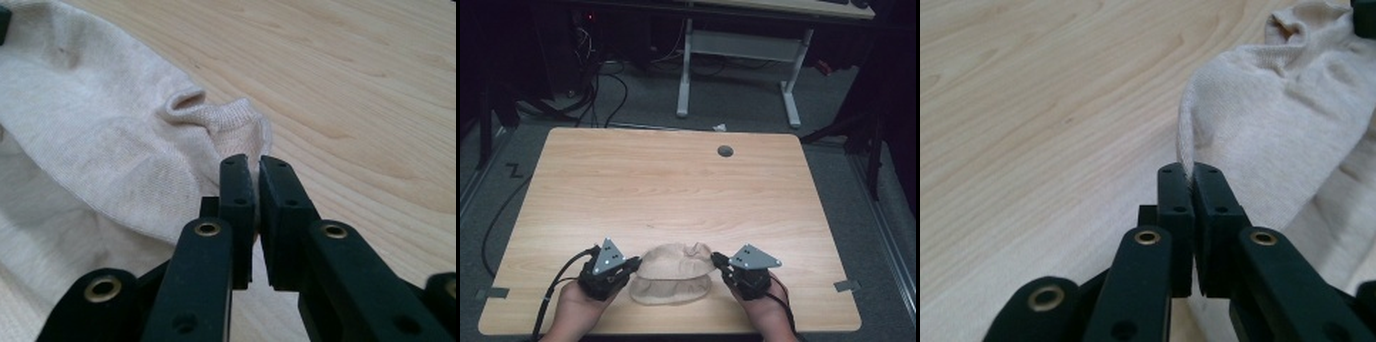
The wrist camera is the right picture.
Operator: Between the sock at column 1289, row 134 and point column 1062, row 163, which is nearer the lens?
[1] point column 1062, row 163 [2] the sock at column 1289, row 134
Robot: [2] the sock at column 1289, row 134
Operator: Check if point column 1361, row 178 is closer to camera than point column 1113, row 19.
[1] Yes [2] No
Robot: [1] Yes
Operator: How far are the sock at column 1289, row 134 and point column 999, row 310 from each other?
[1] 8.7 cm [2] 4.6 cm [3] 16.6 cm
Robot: [3] 16.6 cm
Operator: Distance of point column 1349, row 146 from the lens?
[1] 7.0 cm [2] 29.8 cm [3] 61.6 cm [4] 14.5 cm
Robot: [4] 14.5 cm
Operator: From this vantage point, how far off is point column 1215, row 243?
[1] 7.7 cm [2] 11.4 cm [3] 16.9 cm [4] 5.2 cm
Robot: [1] 7.7 cm
